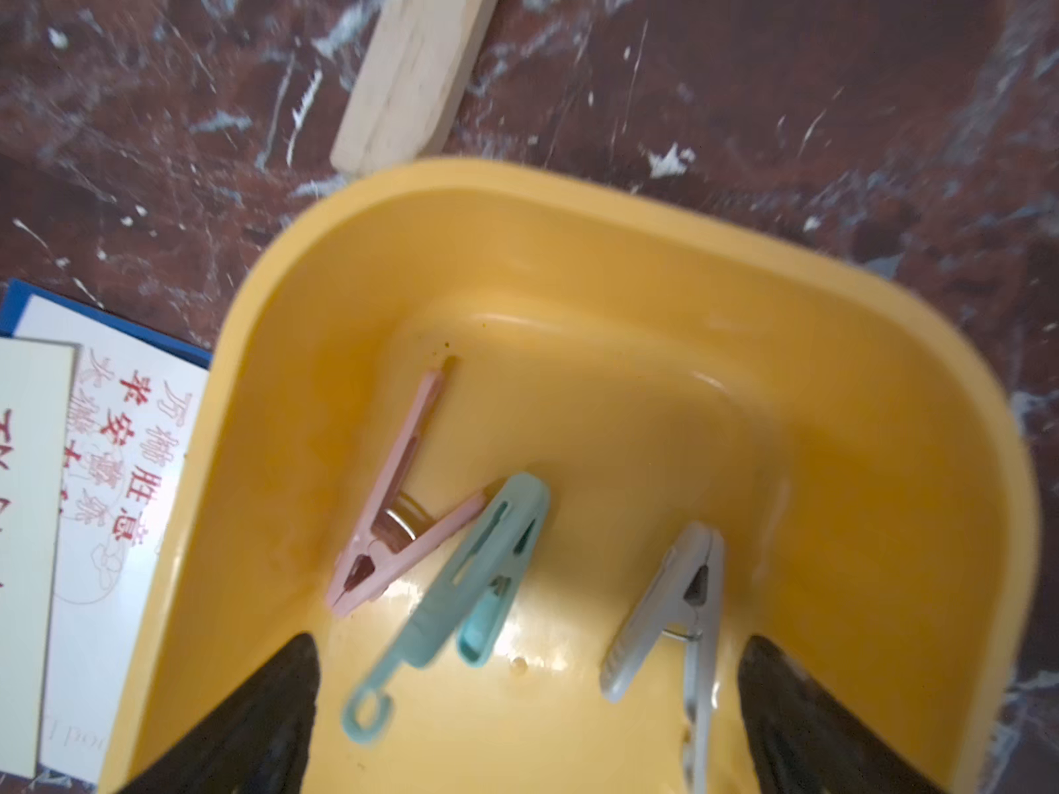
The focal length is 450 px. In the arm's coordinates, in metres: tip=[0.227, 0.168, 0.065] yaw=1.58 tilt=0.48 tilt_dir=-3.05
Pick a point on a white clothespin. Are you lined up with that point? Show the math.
White clothespin: at (679, 602)
Going straight down, the gripper lands at: (535, 565)
Offset right in the picture ≈ 0.046 m
Offset up in the picture ≈ -0.007 m
Picture right, in the arm's axes = (cos(yaw), sin(yaw)) = (cos(1.58), sin(1.58)) = (-0.009, 1.000)
Picture up, in the arm's axes = (-sin(yaw), cos(yaw)) = (-1.000, -0.009)
Move = offset right * picture right + offset up * picture up = 0.046 * (-0.009, 1.000) + (-0.007) * (-1.000, -0.009) = (0.007, 0.046) m
Goal = tip + move = (0.227, 0.168) + (0.007, 0.046) = (0.234, 0.214) m
Distance to move = sqrt(0.007^2 + 0.046^2) = 0.047 m
Lined up (within 0.02 m)? 0.047 >= 0.02, so no
